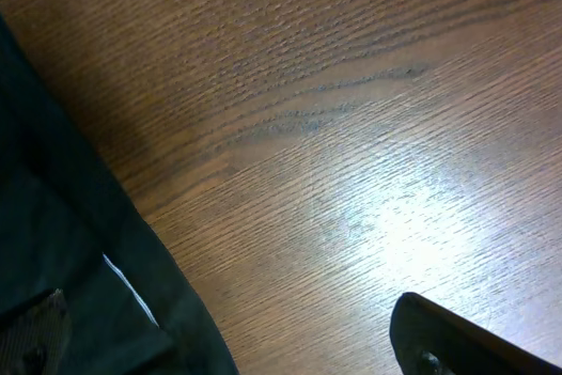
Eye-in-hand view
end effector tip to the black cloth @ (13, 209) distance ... 0.12 meters
